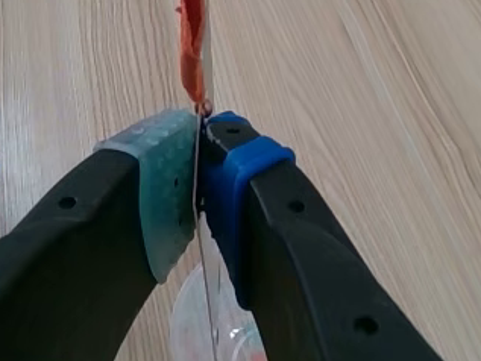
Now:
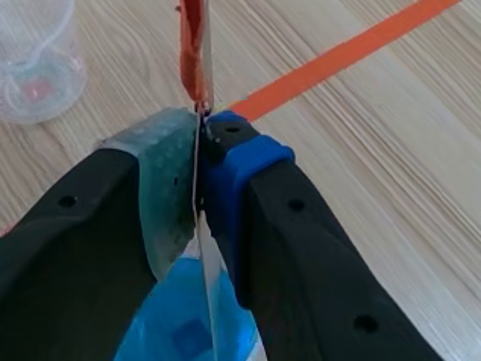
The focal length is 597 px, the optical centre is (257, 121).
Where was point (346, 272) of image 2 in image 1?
on the gripper
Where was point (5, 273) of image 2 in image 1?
on the gripper
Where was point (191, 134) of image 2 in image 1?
on the gripper
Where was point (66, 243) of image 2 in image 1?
on the gripper
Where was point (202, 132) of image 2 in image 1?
on the gripper
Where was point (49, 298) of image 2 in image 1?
on the gripper
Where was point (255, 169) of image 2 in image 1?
on the gripper
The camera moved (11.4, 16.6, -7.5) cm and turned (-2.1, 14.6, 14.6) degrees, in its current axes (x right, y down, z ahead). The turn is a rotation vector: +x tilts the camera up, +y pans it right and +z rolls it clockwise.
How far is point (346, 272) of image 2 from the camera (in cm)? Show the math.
In image 1: it moves with the camera, so can't triangulate
Depth by eye: about 7.4 cm
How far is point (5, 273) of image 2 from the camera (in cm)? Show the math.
In image 1: it moves with the camera, so can't triangulate
Depth by eye: about 7.1 cm
